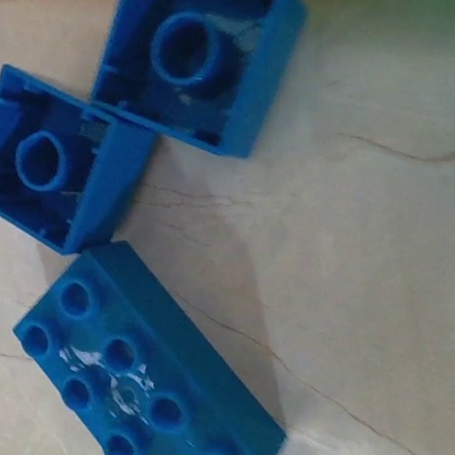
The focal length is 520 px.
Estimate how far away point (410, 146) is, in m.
0.103
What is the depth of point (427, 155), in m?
0.102
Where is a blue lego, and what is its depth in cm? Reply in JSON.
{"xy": [163, 405], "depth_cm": 11.6}
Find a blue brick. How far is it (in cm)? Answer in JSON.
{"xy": [61, 164], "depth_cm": 11.3}
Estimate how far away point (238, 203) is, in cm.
12.0
